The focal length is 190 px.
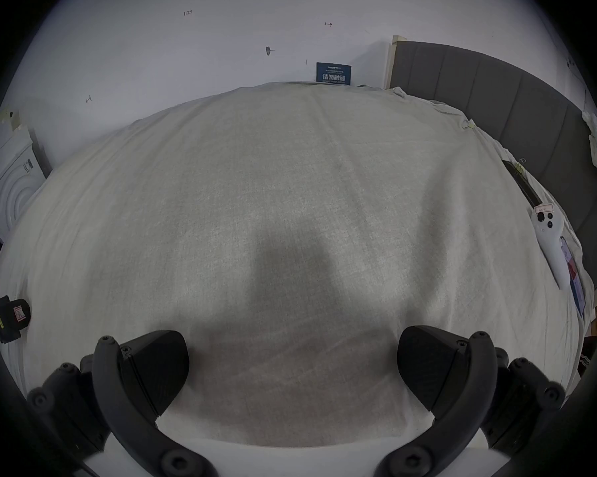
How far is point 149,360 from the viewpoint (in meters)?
0.045

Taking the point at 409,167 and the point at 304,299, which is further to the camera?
the point at 409,167

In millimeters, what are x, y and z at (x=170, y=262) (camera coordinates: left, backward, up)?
(81, -102, -16)

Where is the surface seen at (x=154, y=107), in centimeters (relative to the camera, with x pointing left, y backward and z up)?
(68.6, -57.8, 62.6)

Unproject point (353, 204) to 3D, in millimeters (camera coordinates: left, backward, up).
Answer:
(-40, -132, 24)

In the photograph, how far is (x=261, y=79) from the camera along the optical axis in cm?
64.2

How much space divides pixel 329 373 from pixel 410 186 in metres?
0.158

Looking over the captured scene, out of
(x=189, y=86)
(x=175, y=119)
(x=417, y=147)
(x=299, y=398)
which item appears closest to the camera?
(x=299, y=398)

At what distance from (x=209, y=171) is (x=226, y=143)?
0.064 m

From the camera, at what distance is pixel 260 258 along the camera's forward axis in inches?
4.17

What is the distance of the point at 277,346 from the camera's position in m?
0.078

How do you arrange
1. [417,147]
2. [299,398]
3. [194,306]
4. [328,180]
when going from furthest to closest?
[417,147] → [328,180] → [194,306] → [299,398]

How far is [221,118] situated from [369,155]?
0.855 ft

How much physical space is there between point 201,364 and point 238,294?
42 millimetres

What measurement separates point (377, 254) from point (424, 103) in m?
0.648

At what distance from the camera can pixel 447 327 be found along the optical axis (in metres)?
0.077

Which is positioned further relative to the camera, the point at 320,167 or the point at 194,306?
the point at 320,167

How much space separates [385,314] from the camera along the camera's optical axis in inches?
3.35

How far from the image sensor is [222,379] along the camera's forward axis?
66mm

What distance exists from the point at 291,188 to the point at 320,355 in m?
0.115

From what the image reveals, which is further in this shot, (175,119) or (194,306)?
(175,119)

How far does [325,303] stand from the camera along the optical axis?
0.090 m

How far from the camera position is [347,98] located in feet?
1.186
